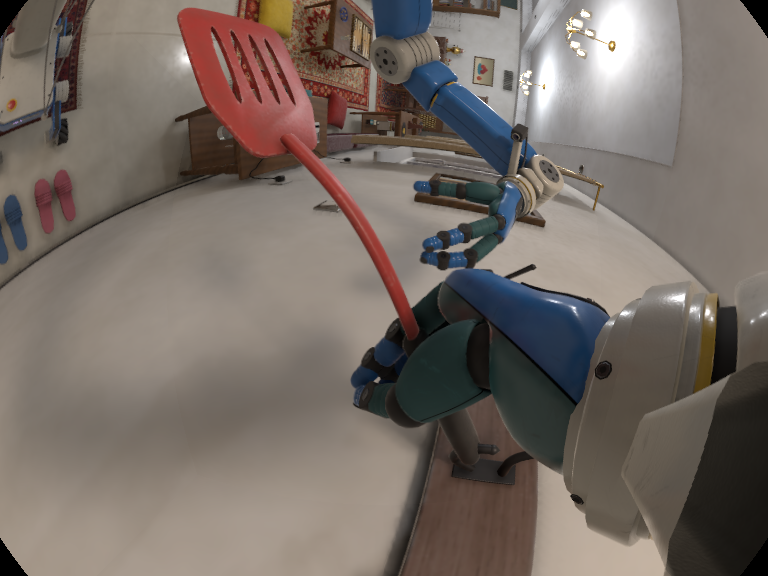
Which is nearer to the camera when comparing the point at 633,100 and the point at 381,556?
the point at 381,556

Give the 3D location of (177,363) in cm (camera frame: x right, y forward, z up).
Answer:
(-26.4, 27.5, -9.7)

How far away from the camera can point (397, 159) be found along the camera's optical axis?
2.440 meters

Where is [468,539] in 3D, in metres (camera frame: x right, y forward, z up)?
(0.062, 0.137, -0.185)

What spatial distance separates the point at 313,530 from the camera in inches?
5.98

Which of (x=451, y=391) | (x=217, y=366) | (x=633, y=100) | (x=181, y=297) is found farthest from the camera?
(x=633, y=100)

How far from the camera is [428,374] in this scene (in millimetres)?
88

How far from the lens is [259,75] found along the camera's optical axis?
0.098m

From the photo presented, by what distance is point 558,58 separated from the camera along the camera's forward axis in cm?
280.9

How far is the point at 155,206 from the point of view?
3.056ft

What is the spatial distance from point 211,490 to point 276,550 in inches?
3.09

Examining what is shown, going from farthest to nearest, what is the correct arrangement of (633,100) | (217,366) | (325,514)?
(633,100) → (217,366) → (325,514)

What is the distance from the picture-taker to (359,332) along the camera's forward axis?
1.173 ft

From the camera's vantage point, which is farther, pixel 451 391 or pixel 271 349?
pixel 271 349

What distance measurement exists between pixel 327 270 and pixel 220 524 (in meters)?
0.419

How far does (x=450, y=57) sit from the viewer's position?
5.600 meters

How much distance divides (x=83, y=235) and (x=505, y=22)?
926.7 centimetres

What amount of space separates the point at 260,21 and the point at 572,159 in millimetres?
3191

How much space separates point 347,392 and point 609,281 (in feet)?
2.203

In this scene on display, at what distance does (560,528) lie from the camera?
0.140 metres

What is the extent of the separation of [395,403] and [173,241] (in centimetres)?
77.2

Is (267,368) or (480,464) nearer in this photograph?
(480,464)

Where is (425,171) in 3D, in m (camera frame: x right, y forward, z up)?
(0.259, 1.608, 0.727)
